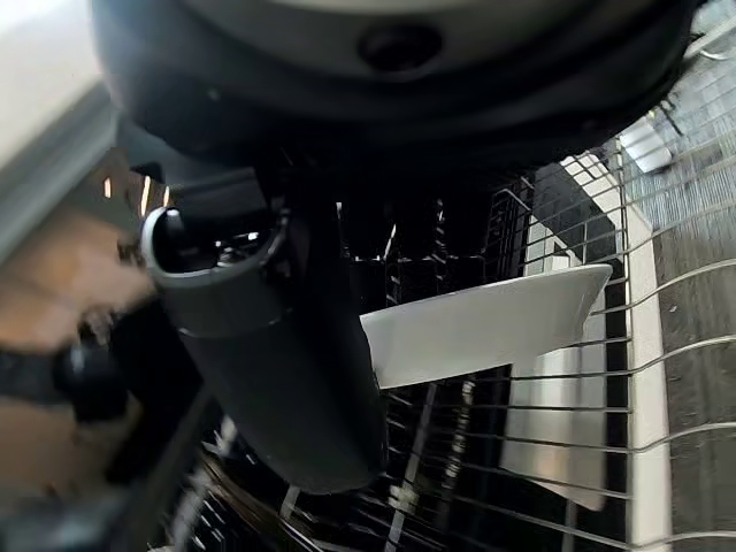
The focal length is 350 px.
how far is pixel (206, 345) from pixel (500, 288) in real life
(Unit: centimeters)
12.6 cm.
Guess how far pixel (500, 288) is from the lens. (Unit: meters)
0.151 m.
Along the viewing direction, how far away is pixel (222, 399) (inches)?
2.7 in.
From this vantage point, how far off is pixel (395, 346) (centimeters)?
15.6 cm.
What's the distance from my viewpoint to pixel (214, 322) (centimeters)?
5.7 cm.
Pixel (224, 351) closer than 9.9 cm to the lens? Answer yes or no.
Yes.
